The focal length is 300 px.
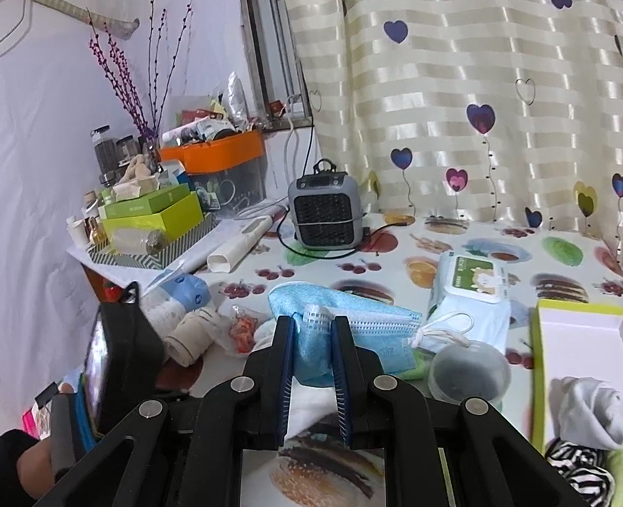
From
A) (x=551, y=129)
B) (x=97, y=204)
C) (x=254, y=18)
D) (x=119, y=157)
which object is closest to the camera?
(x=551, y=129)

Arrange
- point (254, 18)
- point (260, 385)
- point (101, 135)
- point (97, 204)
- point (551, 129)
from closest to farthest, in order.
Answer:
1. point (260, 385)
2. point (551, 129)
3. point (254, 18)
4. point (97, 204)
5. point (101, 135)

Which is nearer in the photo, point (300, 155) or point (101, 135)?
point (300, 155)

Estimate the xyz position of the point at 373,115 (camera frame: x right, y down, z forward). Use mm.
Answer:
(132, -292, 577)

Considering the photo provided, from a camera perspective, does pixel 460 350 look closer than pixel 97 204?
Yes

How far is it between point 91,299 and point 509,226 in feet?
4.55

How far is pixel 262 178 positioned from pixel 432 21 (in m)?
0.64

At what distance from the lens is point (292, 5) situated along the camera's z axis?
1.592 feet

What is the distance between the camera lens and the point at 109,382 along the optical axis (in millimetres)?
105

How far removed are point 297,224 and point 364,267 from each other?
134mm

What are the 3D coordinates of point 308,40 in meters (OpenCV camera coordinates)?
(-0.006, -0.445, 0.513)

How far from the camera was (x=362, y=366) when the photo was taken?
0.09 meters

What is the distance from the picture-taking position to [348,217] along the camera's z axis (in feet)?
1.58

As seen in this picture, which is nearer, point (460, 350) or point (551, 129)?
point (460, 350)

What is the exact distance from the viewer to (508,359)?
25.8cm

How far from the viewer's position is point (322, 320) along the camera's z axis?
0.415ft

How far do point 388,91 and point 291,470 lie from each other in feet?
2.08

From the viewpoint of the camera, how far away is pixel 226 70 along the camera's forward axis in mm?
737

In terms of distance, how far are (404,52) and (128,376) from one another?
639 millimetres

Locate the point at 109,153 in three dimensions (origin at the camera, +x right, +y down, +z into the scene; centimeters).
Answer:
(-76.4, -37.7, 89.8)

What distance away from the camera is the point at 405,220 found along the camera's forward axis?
1.974 feet

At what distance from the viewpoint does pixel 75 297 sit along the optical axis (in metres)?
0.90

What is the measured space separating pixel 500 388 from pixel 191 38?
1.10 meters
